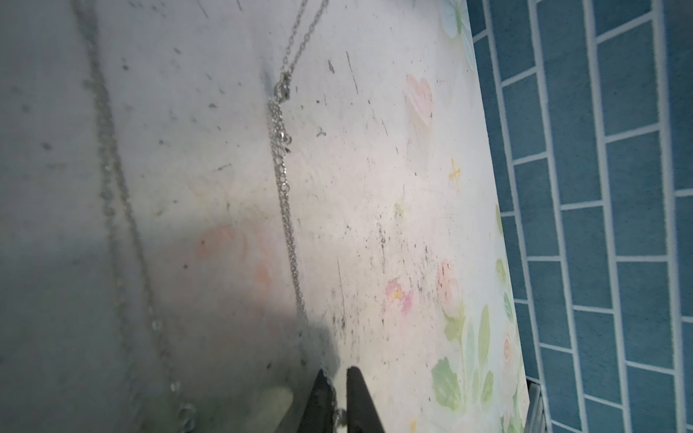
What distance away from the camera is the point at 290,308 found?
0.283 ft

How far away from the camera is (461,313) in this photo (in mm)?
192

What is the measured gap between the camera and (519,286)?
0.35m

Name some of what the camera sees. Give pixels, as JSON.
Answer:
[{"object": "necklace", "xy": [287, 209]}]

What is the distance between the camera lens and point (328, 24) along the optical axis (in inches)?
4.57

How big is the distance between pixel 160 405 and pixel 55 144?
62mm

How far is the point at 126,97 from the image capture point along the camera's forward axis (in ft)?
0.20

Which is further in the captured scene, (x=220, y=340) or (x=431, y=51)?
(x=431, y=51)

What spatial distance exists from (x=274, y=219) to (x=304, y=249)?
16 millimetres

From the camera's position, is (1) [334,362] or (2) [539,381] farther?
(2) [539,381]

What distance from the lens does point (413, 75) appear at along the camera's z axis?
0.17 meters

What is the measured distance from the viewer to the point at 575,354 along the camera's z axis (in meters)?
0.33

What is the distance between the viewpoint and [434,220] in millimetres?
174

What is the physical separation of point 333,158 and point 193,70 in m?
0.06

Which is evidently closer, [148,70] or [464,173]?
[148,70]

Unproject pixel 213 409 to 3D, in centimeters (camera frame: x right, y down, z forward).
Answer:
(-3.8, 5.1, 6.5)

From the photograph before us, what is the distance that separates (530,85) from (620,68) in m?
0.07

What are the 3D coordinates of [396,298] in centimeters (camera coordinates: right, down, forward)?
(2.7, 4.2, 13.3)
